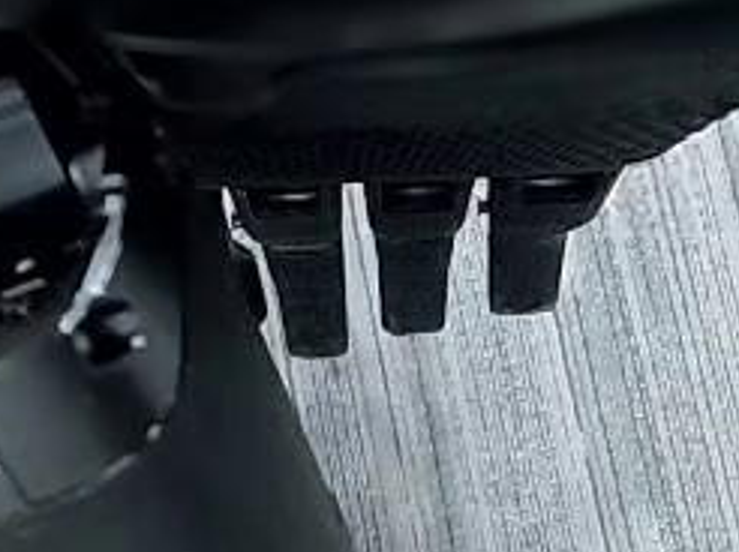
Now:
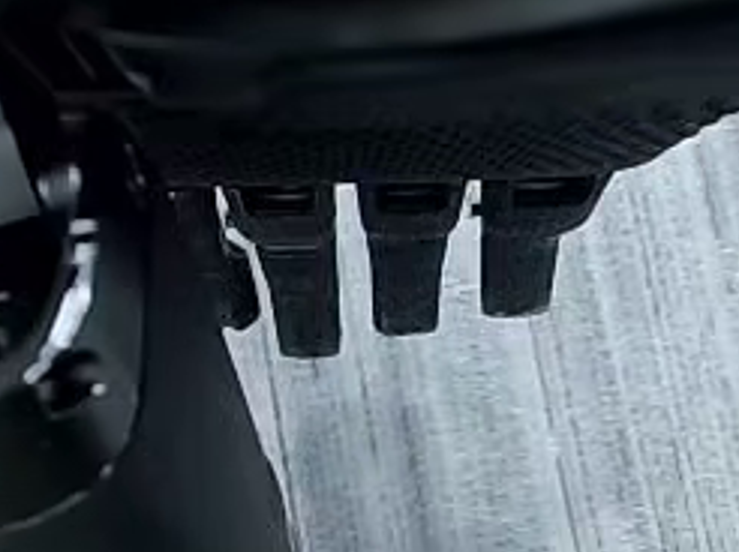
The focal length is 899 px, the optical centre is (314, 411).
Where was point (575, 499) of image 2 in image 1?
[605, 498]
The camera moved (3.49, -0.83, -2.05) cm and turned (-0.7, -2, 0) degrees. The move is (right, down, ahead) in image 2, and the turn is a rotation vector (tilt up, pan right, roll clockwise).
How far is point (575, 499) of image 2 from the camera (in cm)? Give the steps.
Same point in image 1: (605, 498)
Lens distortion: small
With the camera's turn undone = (605, 498) rotated by (0.7, 2, 0) degrees = (640, 488)
Parallax in x = 640 - 575 = 65 px
Pixels from centre = 640 - 314 = 326 px
Depth = (focal length * move right - pixels from centre * move ahead) / parallax = (899 * 3.49 - 326 * (-2.05)) / 65 = (3137.51 - (-668.3)) / 65 = 3805.81 / 65 = 58.6 cm
